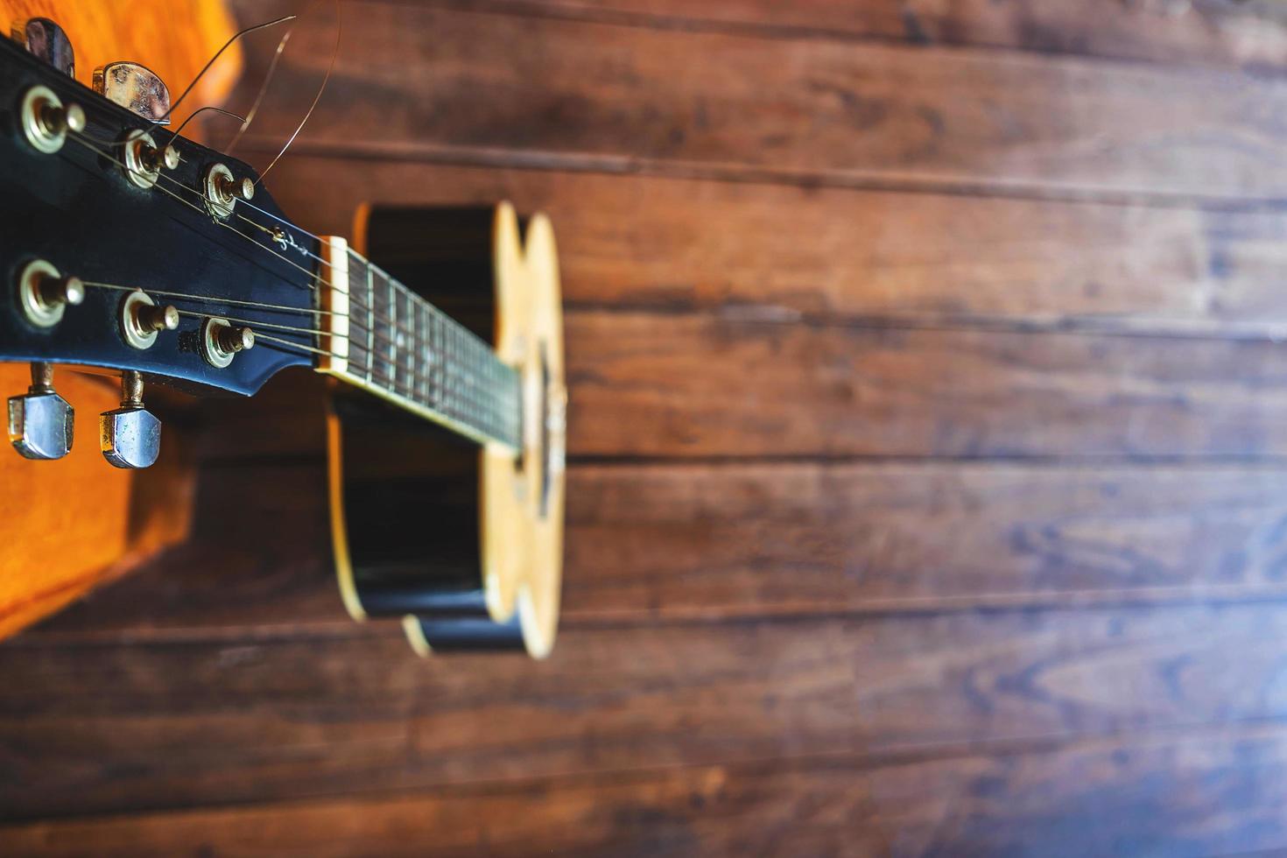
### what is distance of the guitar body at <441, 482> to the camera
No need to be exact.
Roughly 1.0 m.

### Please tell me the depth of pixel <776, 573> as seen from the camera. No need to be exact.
Estimated at 1.4 m.

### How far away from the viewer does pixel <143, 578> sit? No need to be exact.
It's about 1.2 m away.

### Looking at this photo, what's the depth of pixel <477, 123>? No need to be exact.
Its depth is about 1.3 m.

